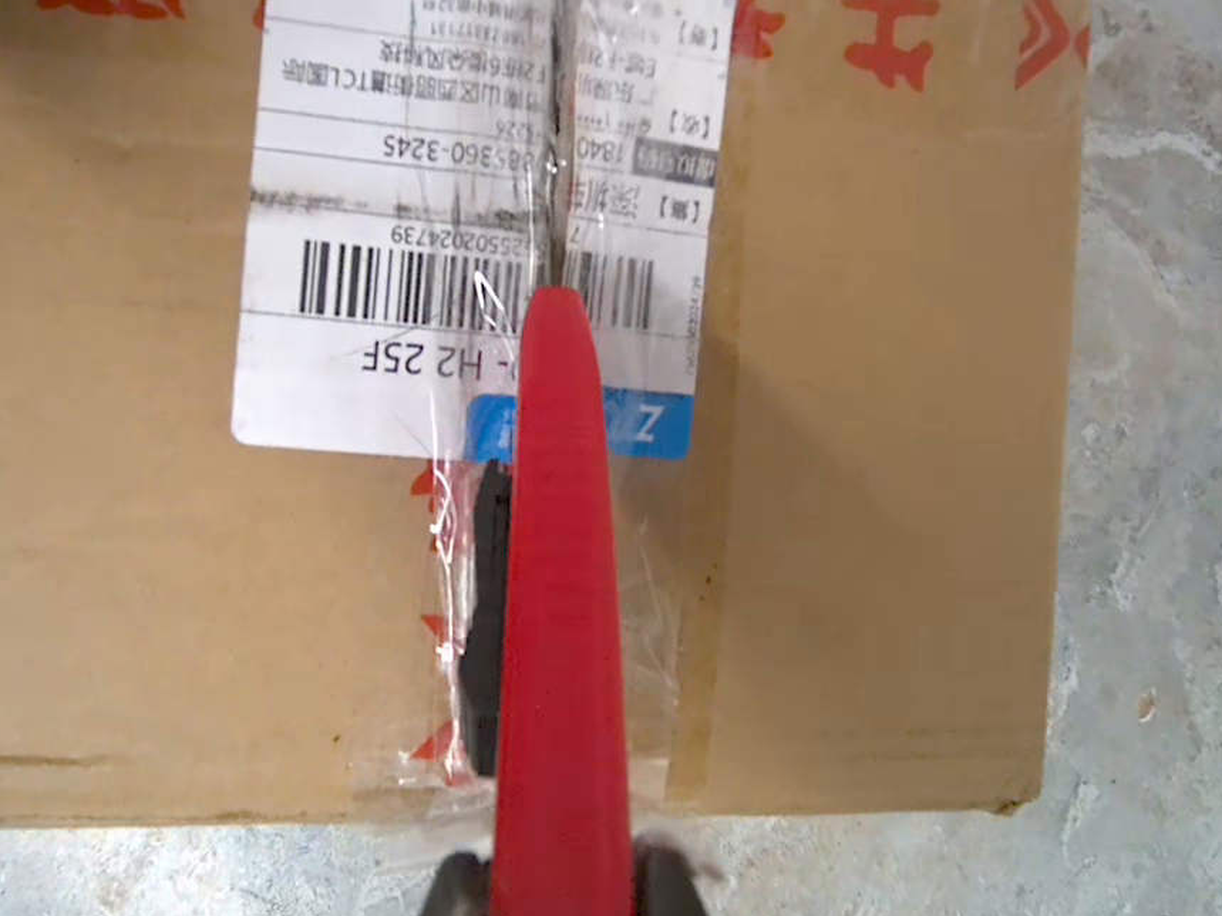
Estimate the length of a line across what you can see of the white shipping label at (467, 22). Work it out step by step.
Physical size ≈ 7.6 cm
Edges: (266, 6), (726, 44)
Size in the image = sqrt((726 - 266)^2 + (44 - 6)^2) = 462 px
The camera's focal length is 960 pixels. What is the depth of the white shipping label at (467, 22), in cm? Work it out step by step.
Depth = focal length * physical size / size in the image = 960 * 7.6 / 462 = 15.8 cm
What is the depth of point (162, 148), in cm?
14.9
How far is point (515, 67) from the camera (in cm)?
15.7
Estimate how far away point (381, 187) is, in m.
0.155
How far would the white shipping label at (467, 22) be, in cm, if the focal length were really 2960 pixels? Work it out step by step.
Depth = focal length * physical size / size in the image = 2960 * 7.6 / 462 = 48.7 cm
